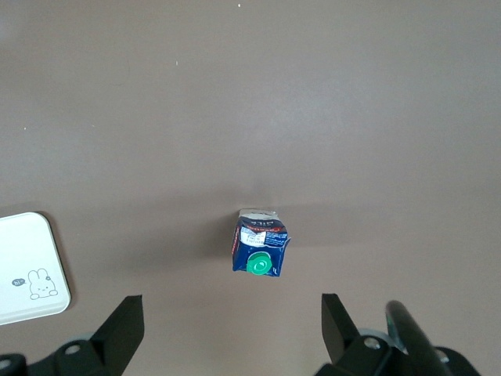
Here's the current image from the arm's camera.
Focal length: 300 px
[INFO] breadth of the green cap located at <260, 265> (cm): 3.3
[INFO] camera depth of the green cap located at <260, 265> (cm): 41.1
